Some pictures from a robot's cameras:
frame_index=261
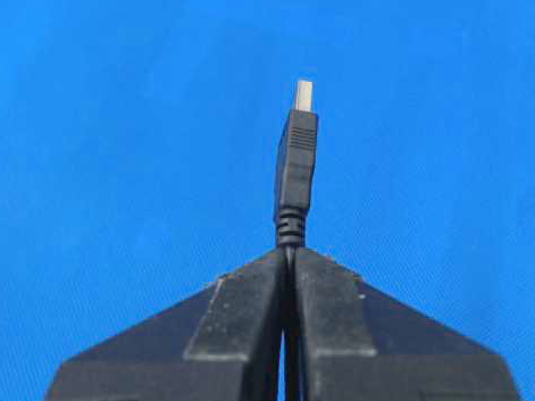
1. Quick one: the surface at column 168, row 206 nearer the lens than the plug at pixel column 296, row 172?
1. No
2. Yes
1
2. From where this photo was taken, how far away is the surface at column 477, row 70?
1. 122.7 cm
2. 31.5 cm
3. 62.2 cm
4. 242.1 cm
2
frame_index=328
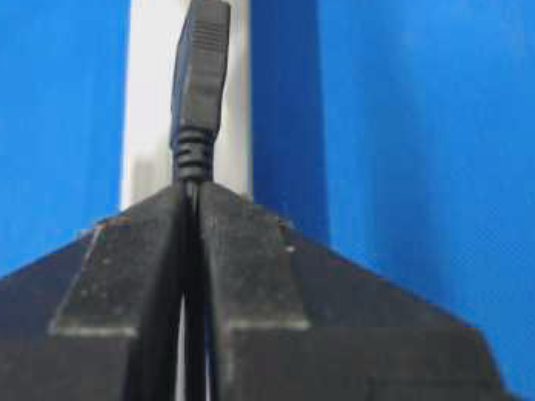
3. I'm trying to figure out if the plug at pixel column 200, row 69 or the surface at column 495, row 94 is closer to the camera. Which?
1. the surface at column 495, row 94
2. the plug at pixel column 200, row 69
2
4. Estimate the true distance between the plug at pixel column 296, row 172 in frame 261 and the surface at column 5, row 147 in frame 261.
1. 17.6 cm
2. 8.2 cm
1
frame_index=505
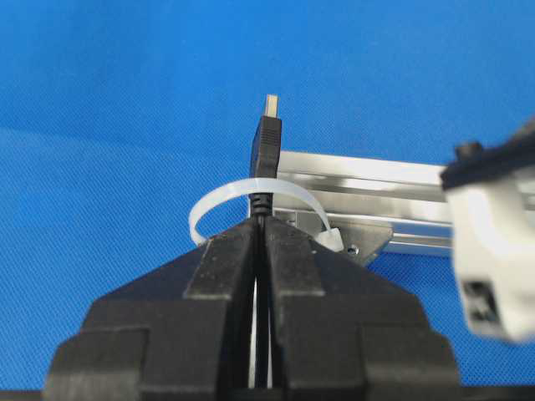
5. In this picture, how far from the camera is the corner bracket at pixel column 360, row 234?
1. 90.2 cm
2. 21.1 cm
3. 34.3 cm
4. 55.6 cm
2
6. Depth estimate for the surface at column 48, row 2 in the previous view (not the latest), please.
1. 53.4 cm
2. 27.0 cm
2
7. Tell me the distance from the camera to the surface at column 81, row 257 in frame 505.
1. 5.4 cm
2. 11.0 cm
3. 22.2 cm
3
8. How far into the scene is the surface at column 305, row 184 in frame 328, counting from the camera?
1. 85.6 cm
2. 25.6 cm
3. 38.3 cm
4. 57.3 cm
2
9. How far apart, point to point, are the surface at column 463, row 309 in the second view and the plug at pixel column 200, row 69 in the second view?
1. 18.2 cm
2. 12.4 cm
2
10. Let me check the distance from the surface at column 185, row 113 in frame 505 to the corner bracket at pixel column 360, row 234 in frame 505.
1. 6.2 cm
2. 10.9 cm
2
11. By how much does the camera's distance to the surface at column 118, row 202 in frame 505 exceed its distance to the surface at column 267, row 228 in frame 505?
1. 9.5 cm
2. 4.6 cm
1
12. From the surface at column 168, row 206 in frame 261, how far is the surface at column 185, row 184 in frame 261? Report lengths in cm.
1.2 cm
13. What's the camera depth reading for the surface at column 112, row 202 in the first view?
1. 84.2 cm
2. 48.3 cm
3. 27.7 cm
3
